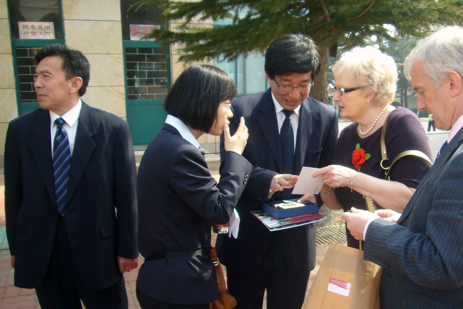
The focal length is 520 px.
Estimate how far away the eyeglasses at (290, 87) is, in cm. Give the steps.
Opposite edges: (273, 81), (312, 86)
Actual span ≈ 15.1 cm
Span in the image = √((312 - 273)² + (86 - 81)²) = 39 px
Distance from the camera = focal length × actual span / span in the image = 520 × 15.1 / 39 = 201.3 cm
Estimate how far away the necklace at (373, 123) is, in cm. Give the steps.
Opposite edges: (387, 104), (360, 137)
Actual span ≈ 16.0 cm
Span in the image = √((387 - 360)² + (137 - 104)²) = 43 px
Distance from the camera = focal length × actual span / span in the image = 520 × 16.0 / 43 = 193.5 cm
